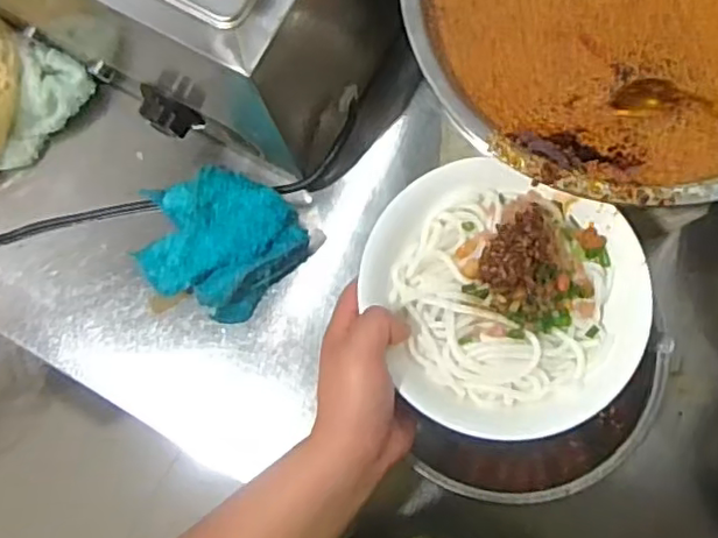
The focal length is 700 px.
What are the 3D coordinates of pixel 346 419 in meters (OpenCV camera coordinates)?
(-0.007, 0.086, 0.399)

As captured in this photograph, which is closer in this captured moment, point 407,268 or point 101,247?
point 407,268

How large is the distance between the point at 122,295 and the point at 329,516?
0.300 m

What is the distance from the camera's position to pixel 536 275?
1.400 ft

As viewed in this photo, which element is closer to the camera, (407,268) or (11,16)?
(407,268)

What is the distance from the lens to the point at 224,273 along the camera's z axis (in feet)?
1.829

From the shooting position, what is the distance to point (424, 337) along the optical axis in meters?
0.440

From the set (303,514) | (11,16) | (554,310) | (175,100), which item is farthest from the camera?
(11,16)

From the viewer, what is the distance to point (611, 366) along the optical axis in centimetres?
42.5

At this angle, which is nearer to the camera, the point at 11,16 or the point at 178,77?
the point at 178,77

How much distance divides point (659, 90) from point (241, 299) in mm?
339

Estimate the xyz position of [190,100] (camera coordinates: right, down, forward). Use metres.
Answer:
(-0.131, -0.131, 0.545)

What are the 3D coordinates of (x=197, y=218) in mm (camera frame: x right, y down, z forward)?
(-134, -42, 584)

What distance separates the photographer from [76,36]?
59.4cm

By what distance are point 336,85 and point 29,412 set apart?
2.582ft

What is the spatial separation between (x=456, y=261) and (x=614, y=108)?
0.145 meters

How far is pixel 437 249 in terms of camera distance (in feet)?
1.498

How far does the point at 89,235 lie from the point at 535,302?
38.5cm

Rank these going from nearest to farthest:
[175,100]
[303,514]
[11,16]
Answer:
[303,514], [175,100], [11,16]

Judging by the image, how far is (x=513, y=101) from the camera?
1.547ft

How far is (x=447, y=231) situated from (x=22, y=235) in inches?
15.06

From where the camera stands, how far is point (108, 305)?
23.64 inches

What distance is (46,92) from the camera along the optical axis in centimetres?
60.1
